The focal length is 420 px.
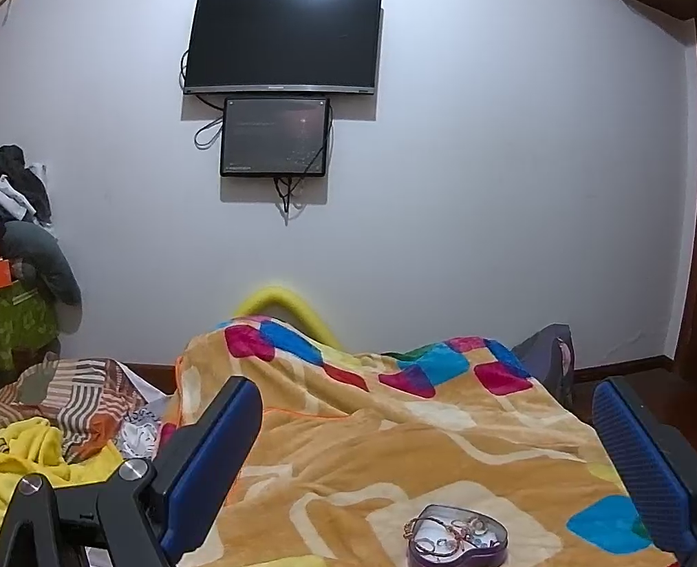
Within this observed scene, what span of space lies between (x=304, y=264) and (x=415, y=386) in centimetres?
83.9

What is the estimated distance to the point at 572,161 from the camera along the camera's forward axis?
1.624m

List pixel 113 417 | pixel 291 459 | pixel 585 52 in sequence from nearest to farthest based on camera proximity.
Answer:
pixel 291 459 → pixel 113 417 → pixel 585 52

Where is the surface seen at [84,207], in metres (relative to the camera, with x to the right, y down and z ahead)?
(-1.134, -0.294, 1.521)

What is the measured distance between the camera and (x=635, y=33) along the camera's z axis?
1485 millimetres

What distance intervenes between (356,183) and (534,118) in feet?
2.651

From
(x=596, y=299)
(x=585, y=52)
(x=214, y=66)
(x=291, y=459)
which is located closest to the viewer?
(x=291, y=459)

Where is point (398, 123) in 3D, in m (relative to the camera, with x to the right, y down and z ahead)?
(0.178, -0.616, 1.548)

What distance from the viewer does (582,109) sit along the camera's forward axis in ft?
5.150

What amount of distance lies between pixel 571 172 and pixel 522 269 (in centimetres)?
49.3

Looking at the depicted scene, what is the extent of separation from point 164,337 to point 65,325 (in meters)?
0.532

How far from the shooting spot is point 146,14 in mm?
1365

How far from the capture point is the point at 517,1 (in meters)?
1.441

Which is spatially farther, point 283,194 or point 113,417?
point 283,194

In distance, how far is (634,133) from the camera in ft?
5.279

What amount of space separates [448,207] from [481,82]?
21.39 inches

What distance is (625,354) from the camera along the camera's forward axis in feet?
6.214

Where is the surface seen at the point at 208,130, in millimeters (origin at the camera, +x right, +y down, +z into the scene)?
(-563, -573, 1505)

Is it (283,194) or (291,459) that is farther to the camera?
(283,194)

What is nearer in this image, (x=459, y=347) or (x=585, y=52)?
(x=459, y=347)

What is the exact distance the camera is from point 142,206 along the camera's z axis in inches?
60.86

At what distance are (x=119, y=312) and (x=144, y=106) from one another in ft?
2.761

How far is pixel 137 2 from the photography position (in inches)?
52.95
